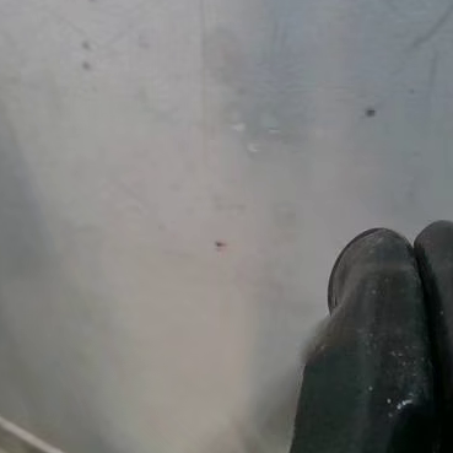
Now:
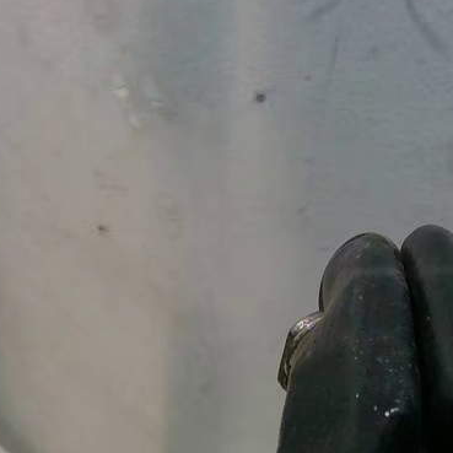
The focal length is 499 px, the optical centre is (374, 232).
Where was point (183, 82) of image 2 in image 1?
[298, 110]
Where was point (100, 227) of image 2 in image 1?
[217, 243]
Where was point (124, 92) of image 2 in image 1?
[242, 126]
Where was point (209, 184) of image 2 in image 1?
[325, 188]
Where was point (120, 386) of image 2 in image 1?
[237, 382]
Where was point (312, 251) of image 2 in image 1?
[422, 225]
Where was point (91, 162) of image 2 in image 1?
[207, 189]
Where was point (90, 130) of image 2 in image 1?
[206, 162]
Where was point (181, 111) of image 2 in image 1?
[297, 133]
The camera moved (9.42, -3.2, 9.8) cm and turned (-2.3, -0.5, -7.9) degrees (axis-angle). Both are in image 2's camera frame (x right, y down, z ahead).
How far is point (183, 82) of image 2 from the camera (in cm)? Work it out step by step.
Same point in image 1: (298, 110)
Lens distortion: small
Corrected for the turn = (298, 110) rotated by (2.3, 0.5, 7.9) degrees = (321, 80)
Shift in x = 321 - 183 = 138 px
Pixels from centre = 321 - 374 = -53 px
Depth = (focal length * move right - pixels from centre * move ahead) / shift = (499 * 9.42 - (-53) * 9.8) / 138 = (4700.58 - (-519.4)) / 138 = 5219.98 / 138 = 37.8 cm
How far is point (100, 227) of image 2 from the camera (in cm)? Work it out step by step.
Same point in image 1: (217, 243)
Lens distortion: small
Corrected for the turn = (217, 243) rotated by (2.3, 0.5, 7.9) degrees = (223, 202)
Shift in x = 223 - 100 = 123 px
Pixels from centre = 223 - 374 = -151 px
Depth = (focal length * move right - pixels from centre * move ahead) / shift = (499 * 9.42 - (-151) * 9.8) / 123 = (4700.58 - (-1479.8)) / 123 = 6180.38 / 123 = 50.2 cm
